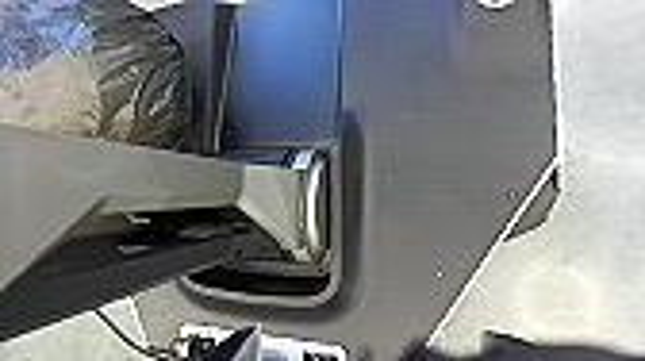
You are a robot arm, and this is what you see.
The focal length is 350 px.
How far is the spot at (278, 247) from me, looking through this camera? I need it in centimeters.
Looking through the camera, the spot at (278, 247) is about 32.6 centimeters away.
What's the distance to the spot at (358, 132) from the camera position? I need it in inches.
In camera coordinates, the spot at (358, 132) has a depth of 15.6 inches.
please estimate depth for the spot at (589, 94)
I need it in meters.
The range from the camera to the spot at (589, 94) is 0.559 meters.
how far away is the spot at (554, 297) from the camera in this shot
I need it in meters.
From where the picture was taken, the spot at (554, 297) is about 0.593 meters away.
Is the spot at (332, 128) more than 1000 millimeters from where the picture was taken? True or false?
false
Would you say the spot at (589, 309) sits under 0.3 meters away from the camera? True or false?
false
